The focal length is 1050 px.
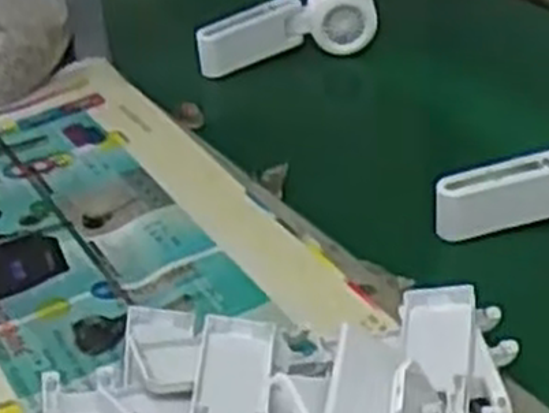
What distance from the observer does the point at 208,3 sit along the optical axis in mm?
1304

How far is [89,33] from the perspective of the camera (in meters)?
0.902

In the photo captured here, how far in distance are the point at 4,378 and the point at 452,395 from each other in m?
0.249

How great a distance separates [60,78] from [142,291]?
29.3 cm

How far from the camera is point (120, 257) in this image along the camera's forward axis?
68.8cm

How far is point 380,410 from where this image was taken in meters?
0.493

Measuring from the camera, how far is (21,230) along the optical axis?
2.353 feet

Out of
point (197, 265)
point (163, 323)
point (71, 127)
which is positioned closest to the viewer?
point (163, 323)

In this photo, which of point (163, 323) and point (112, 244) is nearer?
point (163, 323)

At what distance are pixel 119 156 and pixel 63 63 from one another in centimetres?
14.3

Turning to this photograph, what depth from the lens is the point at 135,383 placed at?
54.4cm

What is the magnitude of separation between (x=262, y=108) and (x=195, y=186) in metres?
0.231

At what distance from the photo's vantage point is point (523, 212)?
70.3 cm

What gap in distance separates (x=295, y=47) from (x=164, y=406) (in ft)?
1.572

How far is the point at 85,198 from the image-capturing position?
2.444 feet

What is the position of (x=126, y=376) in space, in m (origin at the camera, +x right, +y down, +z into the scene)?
(-0.080, 0.092, 0.560)

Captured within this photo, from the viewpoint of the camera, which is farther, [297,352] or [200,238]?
[200,238]

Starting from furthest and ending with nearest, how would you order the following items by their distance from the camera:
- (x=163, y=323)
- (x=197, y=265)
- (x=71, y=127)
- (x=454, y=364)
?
(x=71, y=127)
(x=197, y=265)
(x=163, y=323)
(x=454, y=364)

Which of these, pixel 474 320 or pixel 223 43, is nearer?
pixel 474 320

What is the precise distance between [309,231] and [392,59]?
366 mm

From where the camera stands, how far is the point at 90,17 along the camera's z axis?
0.887 meters

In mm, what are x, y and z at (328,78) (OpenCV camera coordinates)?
(49, -116, 967)

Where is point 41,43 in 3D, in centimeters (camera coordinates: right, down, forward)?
(-18.8, -13.1, 84.6)
